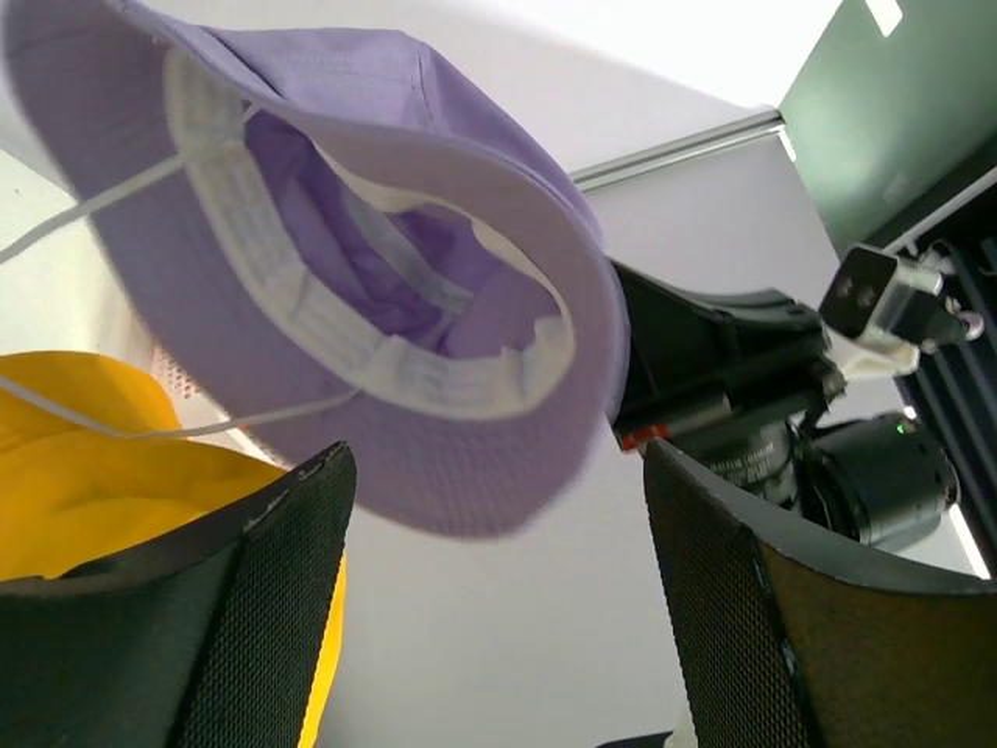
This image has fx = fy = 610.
Query: Distance of the yellow hat seen at [94, 469] from the gripper fingertips (inches)?
Result: 7 in
